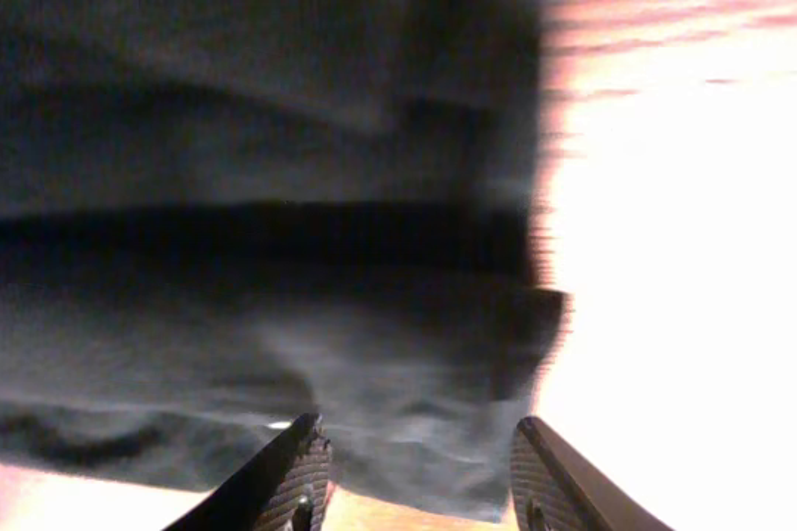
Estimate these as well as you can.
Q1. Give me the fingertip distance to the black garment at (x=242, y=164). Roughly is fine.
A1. 6 cm in a straight line.

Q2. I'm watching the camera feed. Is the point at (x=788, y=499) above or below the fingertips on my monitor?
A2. The point at (x=788, y=499) appears below the fingertips in the photo.

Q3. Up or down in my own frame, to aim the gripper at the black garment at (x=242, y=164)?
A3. It's up.

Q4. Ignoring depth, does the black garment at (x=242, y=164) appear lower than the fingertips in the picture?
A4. No.

